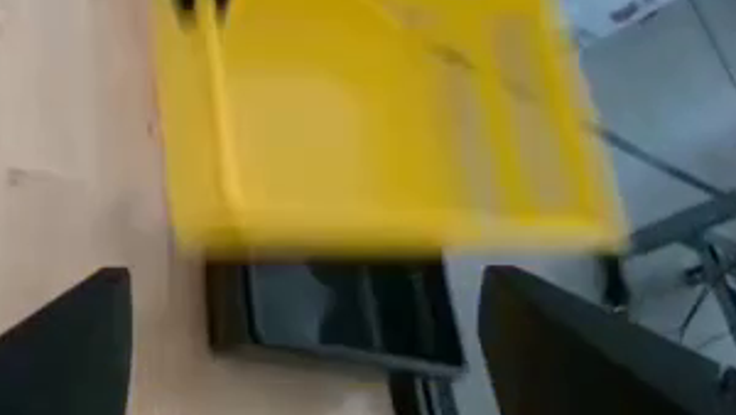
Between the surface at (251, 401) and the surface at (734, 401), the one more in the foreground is the surface at (734, 401).
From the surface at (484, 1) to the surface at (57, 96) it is 22.8 centimeters.
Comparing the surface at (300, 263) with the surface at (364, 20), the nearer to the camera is the surface at (364, 20).
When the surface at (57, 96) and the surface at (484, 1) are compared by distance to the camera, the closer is the surface at (484, 1).
